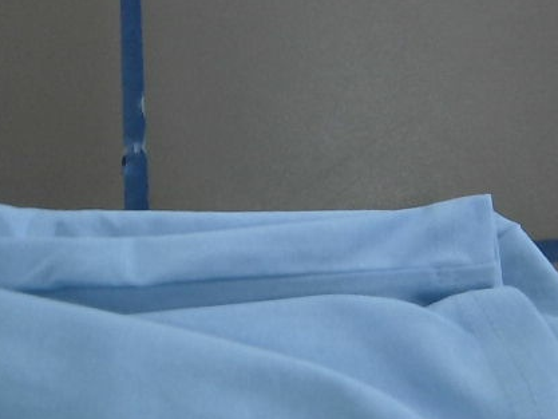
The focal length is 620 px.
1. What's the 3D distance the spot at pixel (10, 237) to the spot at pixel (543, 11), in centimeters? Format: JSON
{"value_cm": 27.2}
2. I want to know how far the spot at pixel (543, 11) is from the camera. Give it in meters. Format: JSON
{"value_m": 0.318}
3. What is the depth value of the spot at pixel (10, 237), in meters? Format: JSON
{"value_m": 0.225}
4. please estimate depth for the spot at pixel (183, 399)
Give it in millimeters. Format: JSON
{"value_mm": 188}
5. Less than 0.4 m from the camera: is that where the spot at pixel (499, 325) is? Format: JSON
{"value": true}
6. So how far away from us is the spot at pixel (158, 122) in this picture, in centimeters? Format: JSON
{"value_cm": 27.0}
